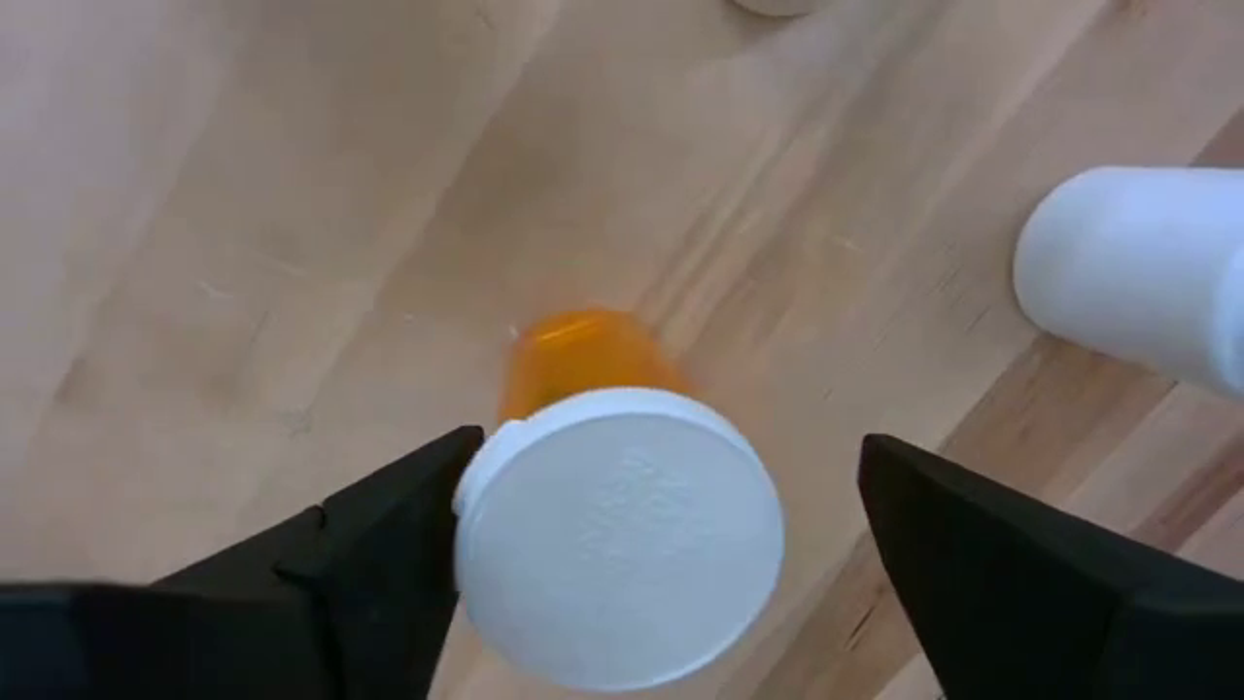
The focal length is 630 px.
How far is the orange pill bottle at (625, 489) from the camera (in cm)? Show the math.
Real size ≈ 4.2 cm
Endpoints: (476, 624), (713, 411)
Apparent size = √((713 − 476)² + (624 − 411)²) = 319 px
Depth = focal length × real size / apparent size = 630 × 4.2 / 319 = 8.3 cm
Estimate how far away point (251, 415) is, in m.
0.139
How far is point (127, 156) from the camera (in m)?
0.120
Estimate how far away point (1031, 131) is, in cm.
14.0
